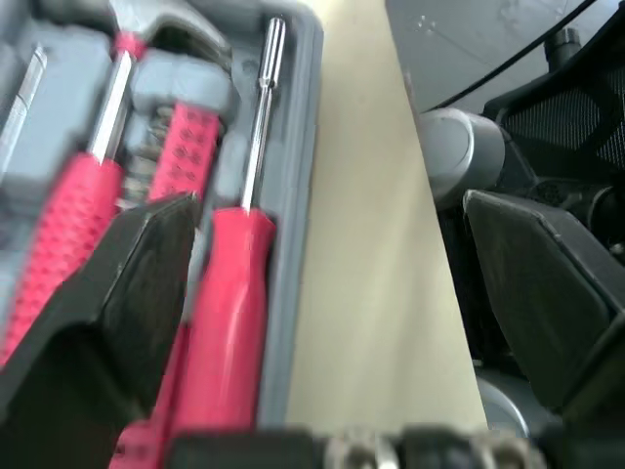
If I'm looking through this camera, how far away is pixel (588, 245)?
0.065 meters

Report the point-to-point distance between the frontmost screwdriver located at (229, 292) and pixel (105, 42).
0.105 meters

Relative to the camera, is pixel (105, 42) farther off than the frontmost screwdriver located at (229, 292)? Reply YES or NO.
YES

Pixel (150, 56) — depth?
0.140 meters

